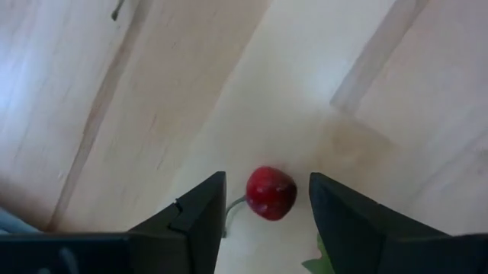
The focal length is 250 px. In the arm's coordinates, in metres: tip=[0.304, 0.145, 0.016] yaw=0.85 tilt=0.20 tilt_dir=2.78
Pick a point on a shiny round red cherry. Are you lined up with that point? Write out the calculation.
Shiny round red cherry: pixel (270, 192)
Going straight down, the gripper lands at: (268, 182)
Gap right in the image ≈ 0.000 m
Gap up in the image ≈ -0.004 m
Image right, in the arm's axes = (cos(yaw), sin(yaw)) = (cos(0.85), sin(0.85)) = (0.660, 0.751)
Image up, in the arm's axes = (-sin(yaw), cos(yaw)) = (-0.751, 0.660)
Move = gap right * image right + gap up * image up = 0.000 * (0.660, 0.751) + (-0.004) * (-0.751, 0.660) = (0.003, -0.003) m
Target = tip + move = (0.304, 0.145) + (0.003, -0.003) = (0.307, 0.142) m
Distance to move = sqrt(0.003^2 + (-0.003)^2) = 0.004 m
Lined up (within 0.02 m)? 0.004 < 0.02, so yes
